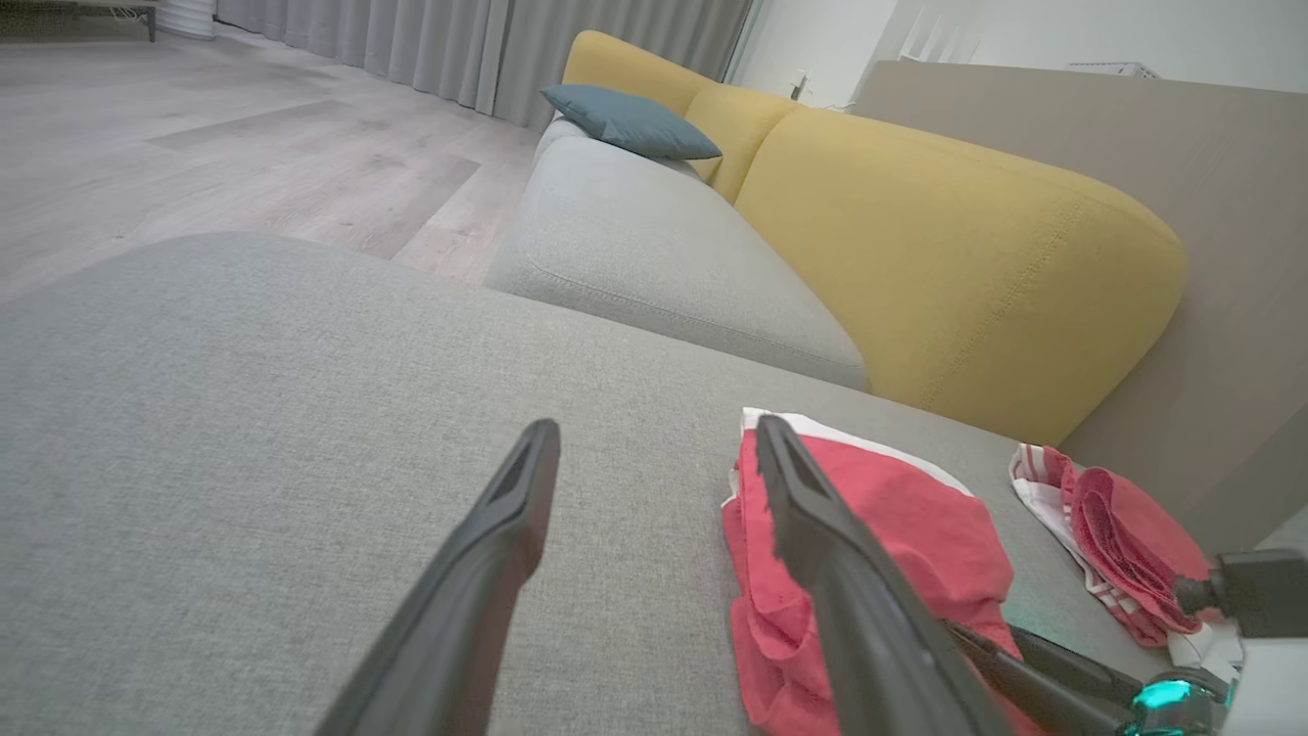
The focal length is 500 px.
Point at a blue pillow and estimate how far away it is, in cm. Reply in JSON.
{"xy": [624, 119], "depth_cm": 156.5}
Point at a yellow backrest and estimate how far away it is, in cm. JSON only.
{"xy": [992, 269], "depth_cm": 65.1}
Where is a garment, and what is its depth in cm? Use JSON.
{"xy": [905, 497], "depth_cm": 26.2}
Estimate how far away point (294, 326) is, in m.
0.289
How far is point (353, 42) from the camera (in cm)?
295.3
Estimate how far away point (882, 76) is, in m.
1.575
